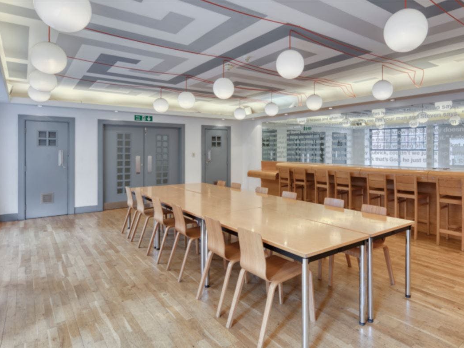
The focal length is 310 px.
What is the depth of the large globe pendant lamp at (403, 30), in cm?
197.9
